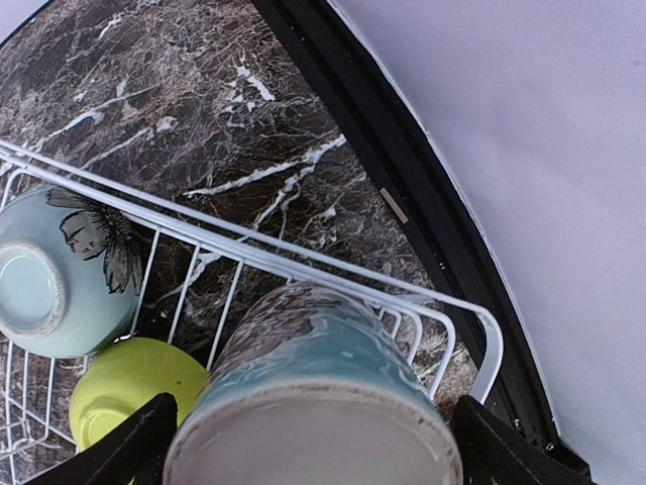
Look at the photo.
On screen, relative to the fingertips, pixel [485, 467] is lower.
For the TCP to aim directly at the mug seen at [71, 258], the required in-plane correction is 12.8 cm left and 1.5 cm up.
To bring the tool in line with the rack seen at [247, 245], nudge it left.
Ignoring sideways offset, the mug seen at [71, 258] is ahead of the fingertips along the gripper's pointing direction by 7.0 cm.
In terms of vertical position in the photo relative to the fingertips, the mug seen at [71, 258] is further up.
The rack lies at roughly 21.0 cm from the camera.
